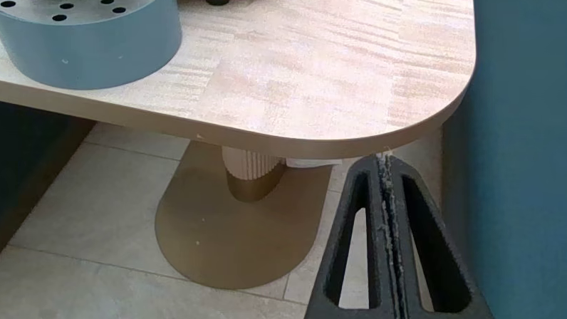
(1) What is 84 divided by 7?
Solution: 84 divided by 7 is 12.
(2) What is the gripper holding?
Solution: The gripper doesn't appear to be holding anything.
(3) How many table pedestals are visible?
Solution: There is one table pedestal visible.
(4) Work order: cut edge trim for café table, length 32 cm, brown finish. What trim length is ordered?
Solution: 32 cm
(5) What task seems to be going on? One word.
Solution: Unclear
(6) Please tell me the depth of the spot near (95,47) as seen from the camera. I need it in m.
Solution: around 0.299 m
